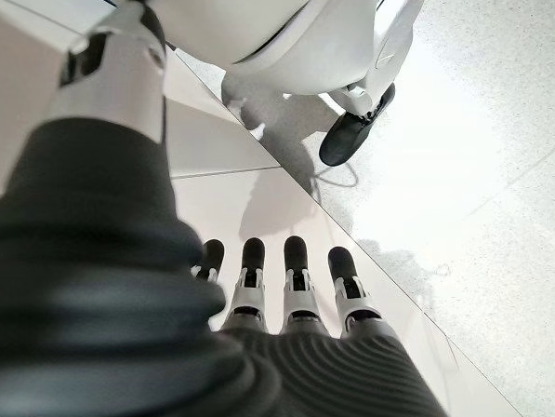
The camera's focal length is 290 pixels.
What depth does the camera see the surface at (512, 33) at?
About 0.501 meters from the camera.
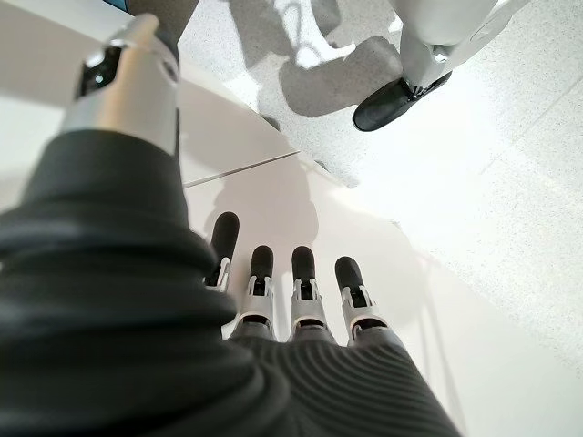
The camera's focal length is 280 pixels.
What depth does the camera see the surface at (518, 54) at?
About 0.522 meters from the camera.
